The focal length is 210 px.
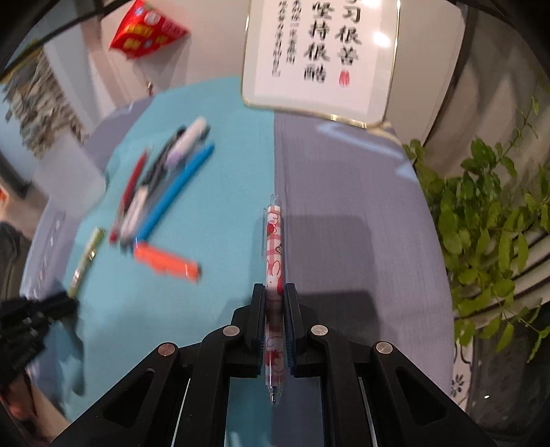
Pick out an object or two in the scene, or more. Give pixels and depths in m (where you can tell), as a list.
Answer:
- framed white calligraphy board (320, 55): 0.183 m
- leafy green plant (488, 224)

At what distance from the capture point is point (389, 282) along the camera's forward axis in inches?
5.58

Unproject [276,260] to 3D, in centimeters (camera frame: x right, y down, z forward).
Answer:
(0.2, 1.6, 13.1)

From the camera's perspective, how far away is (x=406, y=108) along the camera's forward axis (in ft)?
1.65

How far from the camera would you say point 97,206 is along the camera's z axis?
0.20 m

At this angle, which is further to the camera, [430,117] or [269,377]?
[430,117]

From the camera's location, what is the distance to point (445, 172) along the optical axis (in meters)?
0.57

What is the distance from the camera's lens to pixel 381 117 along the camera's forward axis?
0.21m

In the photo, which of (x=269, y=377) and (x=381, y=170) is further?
(x=381, y=170)

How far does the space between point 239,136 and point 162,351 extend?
230 mm

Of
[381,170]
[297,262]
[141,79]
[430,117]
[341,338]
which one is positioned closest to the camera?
[341,338]

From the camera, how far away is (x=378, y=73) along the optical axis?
0.17 meters

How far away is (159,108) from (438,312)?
0.48 meters

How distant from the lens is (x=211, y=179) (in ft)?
0.66

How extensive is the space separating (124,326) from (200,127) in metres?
0.22

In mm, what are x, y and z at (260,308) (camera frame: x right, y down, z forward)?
(-6, 34, 95)

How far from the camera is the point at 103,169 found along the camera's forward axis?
23.6 centimetres

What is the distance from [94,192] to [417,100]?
0.83 metres
